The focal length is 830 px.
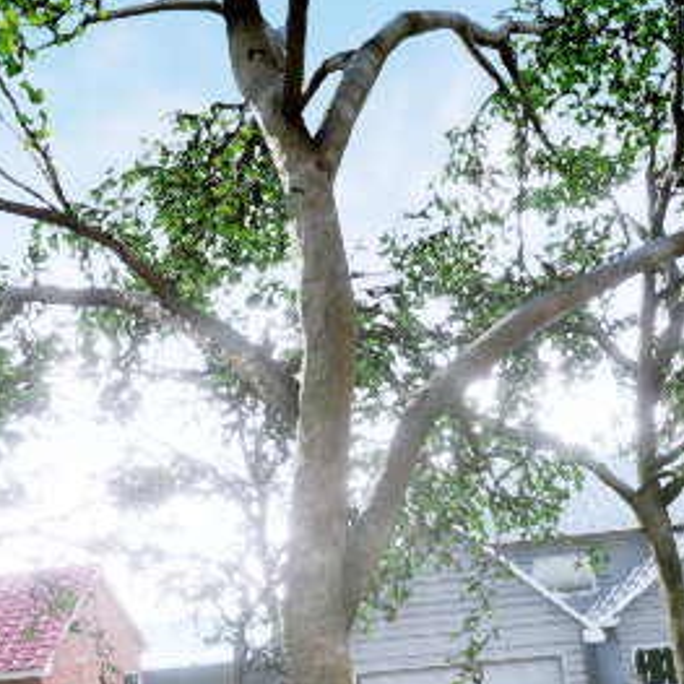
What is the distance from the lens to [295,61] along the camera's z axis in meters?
6.81

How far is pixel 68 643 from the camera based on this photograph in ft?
83.2

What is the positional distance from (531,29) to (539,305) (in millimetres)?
6200

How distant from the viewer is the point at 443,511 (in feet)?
29.2

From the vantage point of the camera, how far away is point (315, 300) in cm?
618

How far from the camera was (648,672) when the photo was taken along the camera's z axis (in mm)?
23378

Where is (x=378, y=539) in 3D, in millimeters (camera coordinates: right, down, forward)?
(260, 1441, 5808)

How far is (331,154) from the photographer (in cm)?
689

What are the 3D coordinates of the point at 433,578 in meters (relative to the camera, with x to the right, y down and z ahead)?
(2.24, 5.89, 19.76)

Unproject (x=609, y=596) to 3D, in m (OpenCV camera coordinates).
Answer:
(8.68, 8.33, 25.95)

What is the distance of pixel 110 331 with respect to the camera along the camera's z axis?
31.0 ft

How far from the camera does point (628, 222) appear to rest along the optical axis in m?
18.8

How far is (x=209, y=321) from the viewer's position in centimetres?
726
